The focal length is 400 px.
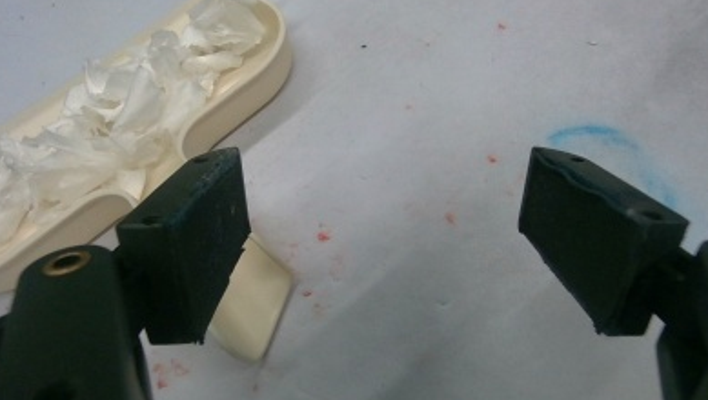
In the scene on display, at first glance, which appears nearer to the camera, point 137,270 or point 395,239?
point 137,270

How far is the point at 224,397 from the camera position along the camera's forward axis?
0.410 ft

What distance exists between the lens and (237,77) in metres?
0.183

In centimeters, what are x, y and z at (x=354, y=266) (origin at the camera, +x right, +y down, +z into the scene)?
(0.0, 2.3, 13.8)

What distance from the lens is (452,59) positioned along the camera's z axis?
0.571 ft

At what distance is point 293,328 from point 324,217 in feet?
0.134

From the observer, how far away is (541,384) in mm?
111

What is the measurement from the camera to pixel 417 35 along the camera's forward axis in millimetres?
185

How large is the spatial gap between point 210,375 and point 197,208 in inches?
2.95

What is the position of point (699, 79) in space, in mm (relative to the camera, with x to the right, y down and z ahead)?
(133, -47, 147)

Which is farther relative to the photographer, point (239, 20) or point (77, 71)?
point (77, 71)

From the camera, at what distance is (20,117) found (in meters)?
0.205

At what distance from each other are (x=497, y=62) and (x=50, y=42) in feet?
0.823

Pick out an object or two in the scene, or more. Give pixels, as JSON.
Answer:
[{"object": "faint blue ring", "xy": [606, 144]}]

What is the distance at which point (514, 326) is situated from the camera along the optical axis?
0.392 feet

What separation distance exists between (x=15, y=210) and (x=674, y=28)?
282 mm

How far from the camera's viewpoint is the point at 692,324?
0.209ft

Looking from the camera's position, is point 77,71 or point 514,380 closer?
point 514,380
